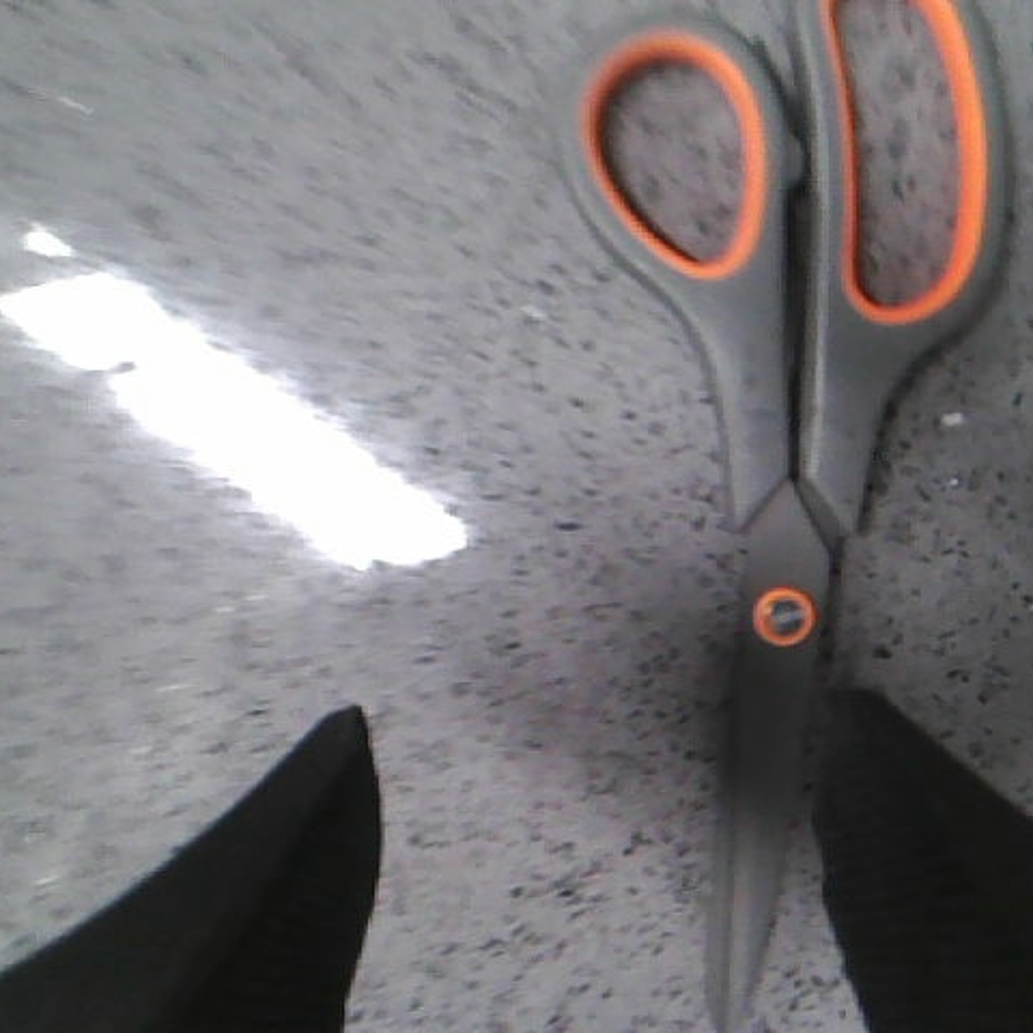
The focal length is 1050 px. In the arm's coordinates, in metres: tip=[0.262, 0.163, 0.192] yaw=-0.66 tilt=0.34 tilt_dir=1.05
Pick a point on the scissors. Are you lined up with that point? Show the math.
Scissors: at (803, 386)
Going straight down, the gripper lands at: (626, 651)
Offset right in the picture ≈ 0.033 m
Offset up in the picture ≈ 0.049 m
Picture right, in the arm's axes = (cos(yaw), sin(yaw)) = (cos(-0.66), sin(-0.66)) = (0.790, -0.613)
Picture up, in the arm's axes = (-sin(yaw), cos(yaw)) = (0.613, 0.790)
Move = offset right * picture right + offset up * picture up = 0.033 * (0.790, -0.613) + 0.049 * (0.613, 0.790) = (0.056, 0.018) m
Target = tip + move = (0.262, 0.163) + (0.056, 0.018) = (0.318, 0.181) m
Distance to move = sqrt(0.056^2 + 0.018^2) = 0.059 m
Lined up (within 0.02 m)? 0.059 >= 0.02, so no
